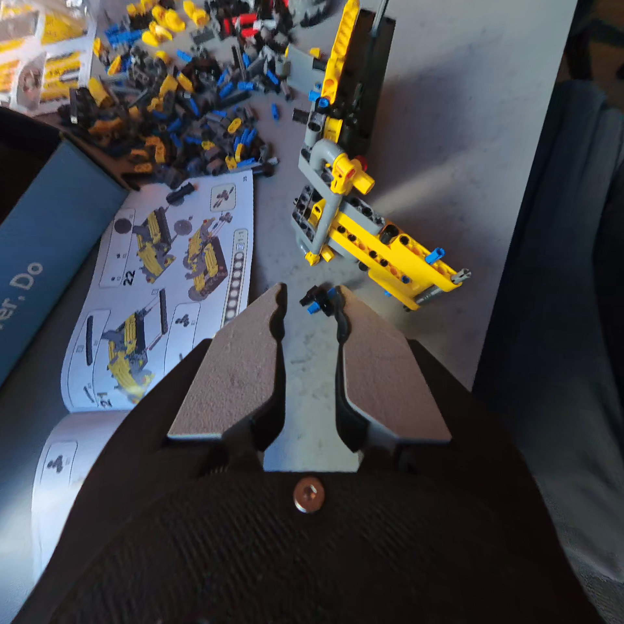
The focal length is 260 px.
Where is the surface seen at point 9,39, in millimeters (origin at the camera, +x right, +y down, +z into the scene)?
(-337, -304, 291)

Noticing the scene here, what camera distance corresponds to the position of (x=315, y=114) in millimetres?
125

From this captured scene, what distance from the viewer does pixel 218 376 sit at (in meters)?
0.079

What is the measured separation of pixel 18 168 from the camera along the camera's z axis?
0.223 m

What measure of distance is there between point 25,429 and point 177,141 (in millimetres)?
243

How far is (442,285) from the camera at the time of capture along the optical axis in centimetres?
13.5

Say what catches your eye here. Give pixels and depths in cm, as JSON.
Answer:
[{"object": "model", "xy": [351, 202], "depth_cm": 13.7}, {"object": "booklet", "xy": [175, 287], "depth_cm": 19.1}, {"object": "box", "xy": [44, 236], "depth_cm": 17.8}, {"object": "table", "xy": [456, 141], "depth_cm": 20.3}]

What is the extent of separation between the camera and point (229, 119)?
8.85 inches

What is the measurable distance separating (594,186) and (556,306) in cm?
13.6

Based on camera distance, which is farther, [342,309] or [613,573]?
[613,573]

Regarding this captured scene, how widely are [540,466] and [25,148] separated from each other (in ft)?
1.624

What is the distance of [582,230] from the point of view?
0.836 ft

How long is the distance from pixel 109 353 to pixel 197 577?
0.590 feet

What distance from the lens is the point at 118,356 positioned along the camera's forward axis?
0.572ft

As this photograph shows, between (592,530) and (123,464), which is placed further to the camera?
(592,530)

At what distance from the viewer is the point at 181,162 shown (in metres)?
0.219

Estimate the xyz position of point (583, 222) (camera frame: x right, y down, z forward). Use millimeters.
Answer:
(266, -88, 256)

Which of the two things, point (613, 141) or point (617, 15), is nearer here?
point (613, 141)
